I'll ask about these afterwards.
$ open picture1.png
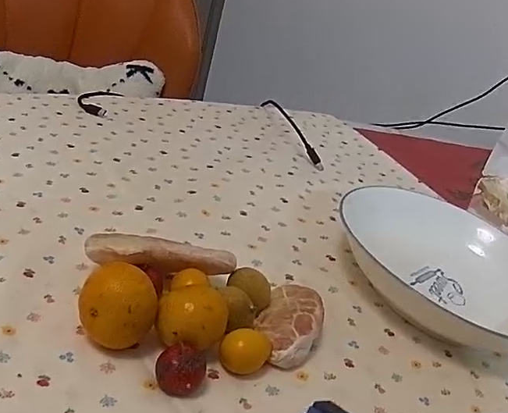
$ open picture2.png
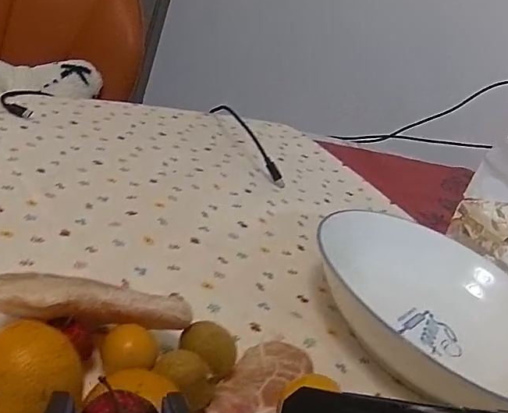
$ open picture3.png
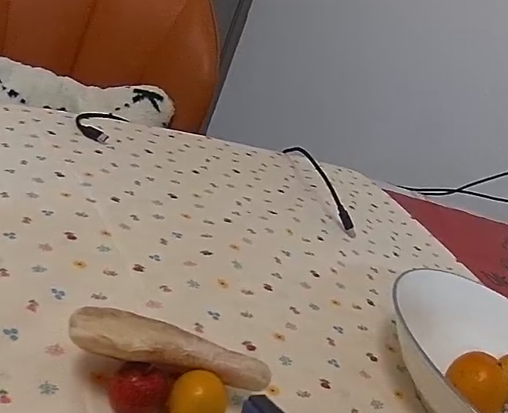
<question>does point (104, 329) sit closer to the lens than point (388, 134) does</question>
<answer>yep</answer>
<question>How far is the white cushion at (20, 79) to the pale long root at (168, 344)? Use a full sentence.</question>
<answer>The actual distance between the white cushion at (20, 79) and the pale long root at (168, 344) is close to 71.7 centimetres.</answer>
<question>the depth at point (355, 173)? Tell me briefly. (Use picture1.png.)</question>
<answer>The depth at point (355, 173) is 64.7 centimetres.</answer>
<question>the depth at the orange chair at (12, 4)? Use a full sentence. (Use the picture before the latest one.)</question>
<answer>The orange chair at (12, 4) is at a depth of 89.3 centimetres.</answer>
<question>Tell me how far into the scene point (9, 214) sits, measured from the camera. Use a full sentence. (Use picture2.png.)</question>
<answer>The estimated depth of point (9, 214) from the camera is 32.9 centimetres.</answer>
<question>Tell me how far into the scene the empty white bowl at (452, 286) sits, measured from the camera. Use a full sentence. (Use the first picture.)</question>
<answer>The estimated depth of the empty white bowl at (452, 286) from the camera is 46.3 centimetres.</answer>
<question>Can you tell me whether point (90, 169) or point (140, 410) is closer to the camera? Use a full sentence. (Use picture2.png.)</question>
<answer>The nearer to the camera, of point (90, 169) and point (140, 410), is point (140, 410).</answer>
